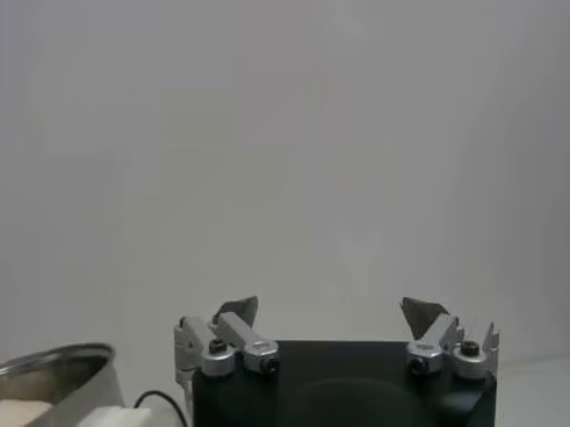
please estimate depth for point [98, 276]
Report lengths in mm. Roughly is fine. Its depth is about 581 mm.
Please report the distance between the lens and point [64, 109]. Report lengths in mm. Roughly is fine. 564 mm or so.
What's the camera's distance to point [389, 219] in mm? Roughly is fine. Roughly 524 mm from the viewpoint.
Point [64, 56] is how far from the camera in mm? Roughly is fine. Its depth is about 556 mm.
